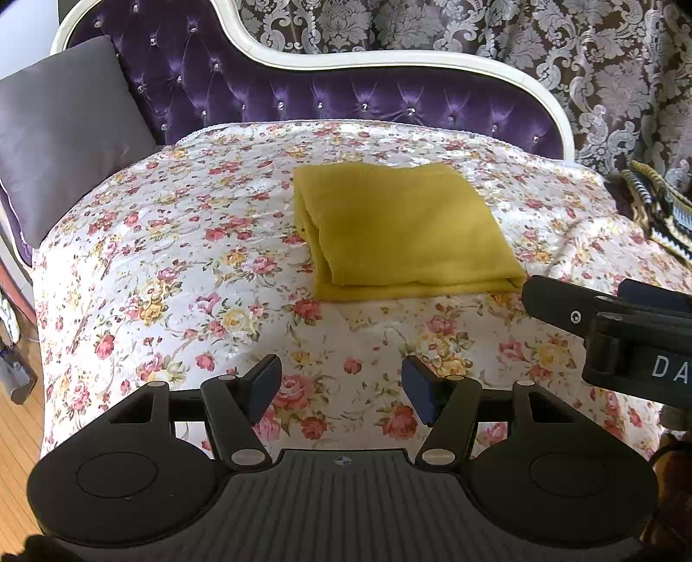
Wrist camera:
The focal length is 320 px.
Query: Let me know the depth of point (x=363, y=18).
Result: 19.7 inches
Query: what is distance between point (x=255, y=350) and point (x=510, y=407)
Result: 7.0 inches
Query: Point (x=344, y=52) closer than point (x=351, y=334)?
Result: no
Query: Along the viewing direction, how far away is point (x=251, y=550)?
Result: 1.4 inches
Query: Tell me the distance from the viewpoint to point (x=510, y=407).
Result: 3.2 inches
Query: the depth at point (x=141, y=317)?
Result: 9.5 inches
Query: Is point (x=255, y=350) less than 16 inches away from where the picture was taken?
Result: yes
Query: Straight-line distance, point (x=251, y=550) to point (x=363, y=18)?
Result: 30.2 inches
